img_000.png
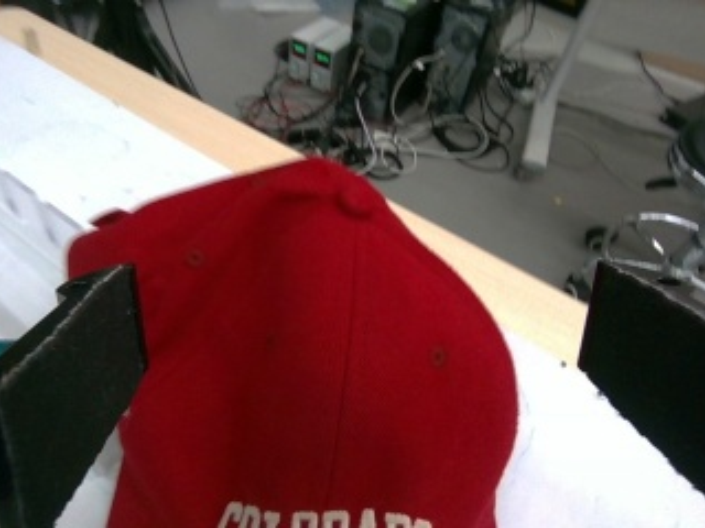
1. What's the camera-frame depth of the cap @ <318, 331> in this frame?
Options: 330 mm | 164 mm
164 mm
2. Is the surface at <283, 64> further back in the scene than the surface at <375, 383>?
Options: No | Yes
Yes
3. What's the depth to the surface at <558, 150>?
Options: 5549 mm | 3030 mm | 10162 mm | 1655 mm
1655 mm
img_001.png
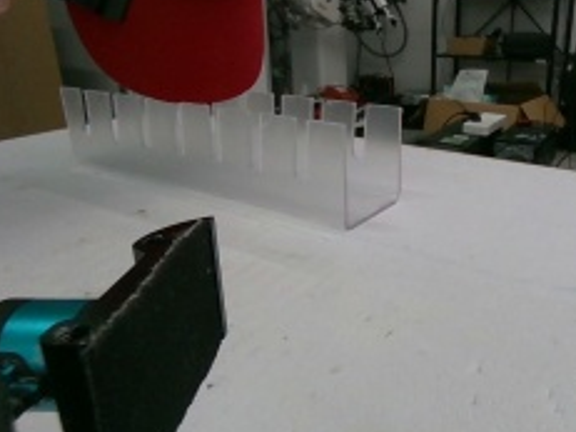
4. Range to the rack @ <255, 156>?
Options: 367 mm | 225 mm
367 mm
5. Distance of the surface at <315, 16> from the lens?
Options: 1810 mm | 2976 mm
2976 mm
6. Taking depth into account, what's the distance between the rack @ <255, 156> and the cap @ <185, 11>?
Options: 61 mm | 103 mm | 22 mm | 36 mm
103 mm
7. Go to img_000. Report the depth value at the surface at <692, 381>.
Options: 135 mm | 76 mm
76 mm
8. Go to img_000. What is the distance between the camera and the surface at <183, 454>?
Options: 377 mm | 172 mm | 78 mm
172 mm
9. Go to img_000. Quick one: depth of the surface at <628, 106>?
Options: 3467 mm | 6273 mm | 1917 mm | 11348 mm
1917 mm
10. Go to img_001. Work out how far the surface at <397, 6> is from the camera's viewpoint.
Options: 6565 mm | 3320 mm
3320 mm
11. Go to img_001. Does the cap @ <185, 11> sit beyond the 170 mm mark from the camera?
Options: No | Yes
Yes
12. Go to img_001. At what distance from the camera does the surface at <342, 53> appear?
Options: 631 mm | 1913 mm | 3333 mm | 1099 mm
3333 mm
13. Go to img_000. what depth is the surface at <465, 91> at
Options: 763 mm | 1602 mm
1602 mm
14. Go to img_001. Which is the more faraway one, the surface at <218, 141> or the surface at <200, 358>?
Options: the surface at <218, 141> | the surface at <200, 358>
the surface at <218, 141>
